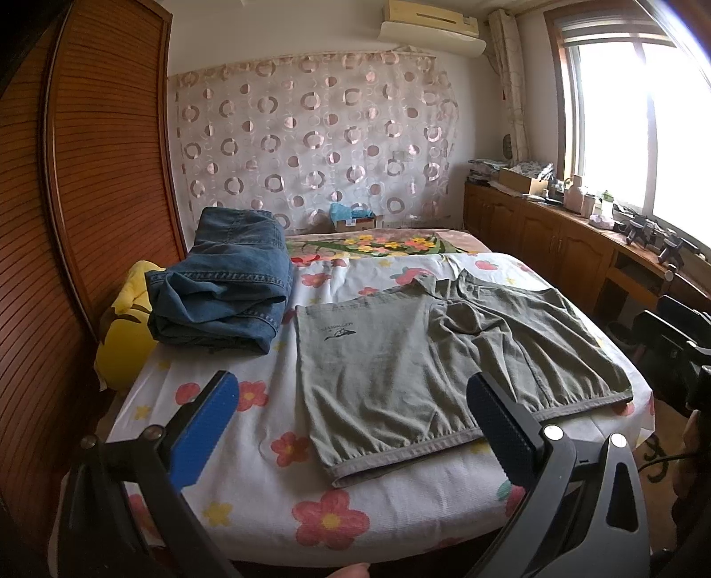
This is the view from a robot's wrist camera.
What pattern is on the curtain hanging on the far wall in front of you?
Circles and rings

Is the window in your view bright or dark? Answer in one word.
Bright

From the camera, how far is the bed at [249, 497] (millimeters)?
approx. 158 millimeters

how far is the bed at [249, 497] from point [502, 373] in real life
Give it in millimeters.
approx. 267 millimeters

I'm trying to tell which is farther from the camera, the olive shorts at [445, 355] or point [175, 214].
point [175, 214]

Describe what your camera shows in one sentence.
Two black gripper arms reach over a bed with folded blue denim and a grey-green garment laid out on it, in a bedroom with a wooden wardrobe, a patterned curtain and a bright window.

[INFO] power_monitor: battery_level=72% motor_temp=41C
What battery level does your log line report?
72%

